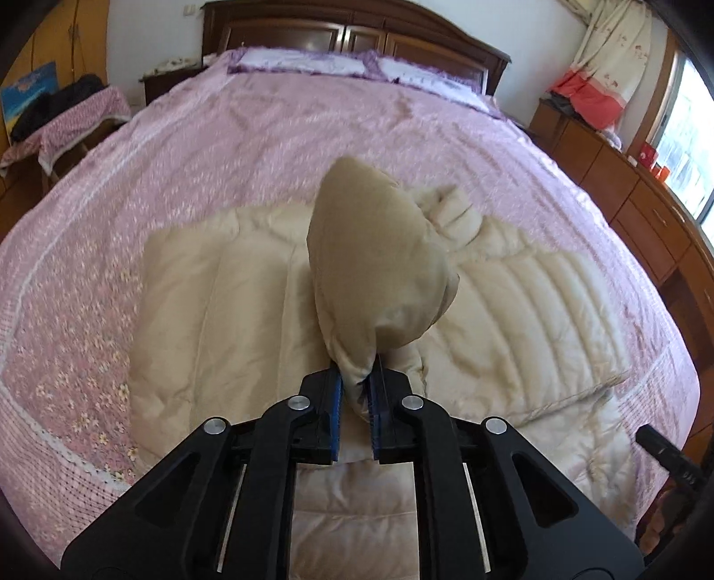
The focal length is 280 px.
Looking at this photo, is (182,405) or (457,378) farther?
(457,378)

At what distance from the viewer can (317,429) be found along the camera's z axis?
0.069 meters

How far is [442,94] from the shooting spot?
103.9cm

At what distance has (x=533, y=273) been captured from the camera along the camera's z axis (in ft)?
0.709

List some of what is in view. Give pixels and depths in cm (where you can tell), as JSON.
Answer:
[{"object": "dark wooden headboard", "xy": [358, 36]}, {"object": "beige puffer jacket", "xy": [249, 304], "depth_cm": 15.2}]

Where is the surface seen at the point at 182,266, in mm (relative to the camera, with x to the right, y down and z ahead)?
(-108, -12, 148)

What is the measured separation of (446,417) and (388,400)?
20 mm

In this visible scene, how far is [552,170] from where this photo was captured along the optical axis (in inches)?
29.69

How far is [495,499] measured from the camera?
4.4 centimetres

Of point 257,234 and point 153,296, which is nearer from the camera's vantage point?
point 153,296

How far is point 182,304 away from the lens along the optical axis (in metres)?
0.137

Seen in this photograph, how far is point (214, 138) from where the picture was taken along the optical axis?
387 mm

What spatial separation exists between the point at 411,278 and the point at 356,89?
3.113 feet

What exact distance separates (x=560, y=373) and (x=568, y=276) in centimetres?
11.2

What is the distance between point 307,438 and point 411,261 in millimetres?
73

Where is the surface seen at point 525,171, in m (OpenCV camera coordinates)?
(0.482, -0.320, 0.599)

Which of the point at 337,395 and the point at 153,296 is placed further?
the point at 153,296

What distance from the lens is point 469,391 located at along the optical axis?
0.149 metres
